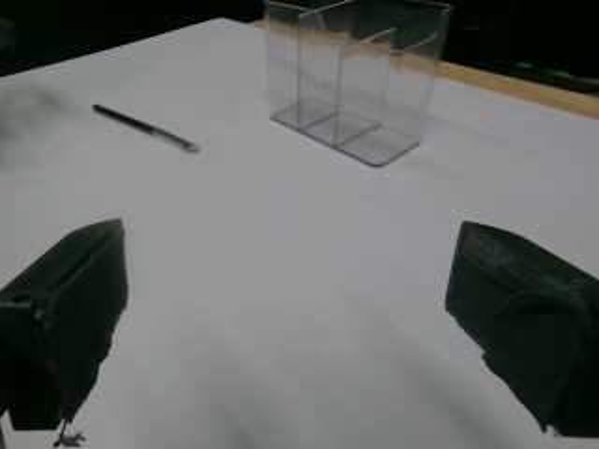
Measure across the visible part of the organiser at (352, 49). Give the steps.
True span ≈ 13.2 cm
Edge pixels: (268, 83), (433, 83)
Span in the image = 433 − 268 = 165 px
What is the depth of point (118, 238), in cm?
8.9
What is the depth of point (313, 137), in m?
0.344
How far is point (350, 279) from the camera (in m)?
0.227
